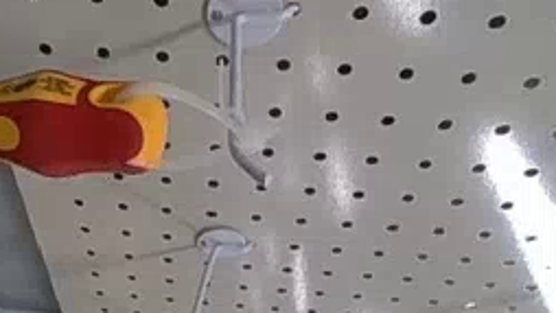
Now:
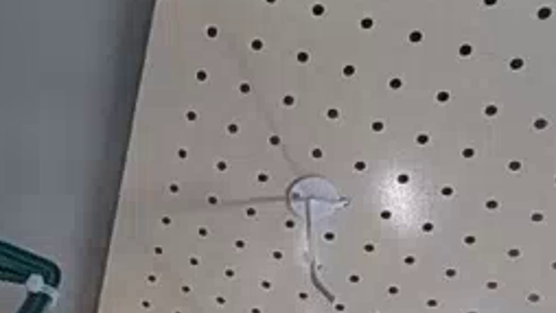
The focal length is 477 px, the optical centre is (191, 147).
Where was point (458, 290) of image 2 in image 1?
[477, 99]
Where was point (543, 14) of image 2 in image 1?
out of view
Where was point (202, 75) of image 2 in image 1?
out of view
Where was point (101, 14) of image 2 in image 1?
out of view
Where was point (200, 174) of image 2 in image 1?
[71, 17]
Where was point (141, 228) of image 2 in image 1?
hidden
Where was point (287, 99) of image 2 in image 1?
out of view
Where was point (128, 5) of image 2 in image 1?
out of view
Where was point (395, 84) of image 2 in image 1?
out of view
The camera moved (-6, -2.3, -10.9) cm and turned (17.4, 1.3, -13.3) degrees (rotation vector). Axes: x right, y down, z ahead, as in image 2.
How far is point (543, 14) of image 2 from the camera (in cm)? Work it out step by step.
In image 1: out of view, so can't triangulate
Estimated depth ~ 25.6 cm
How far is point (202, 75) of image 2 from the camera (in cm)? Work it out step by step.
In image 1: out of view, so can't triangulate
Estimated depth ~ 30.9 cm
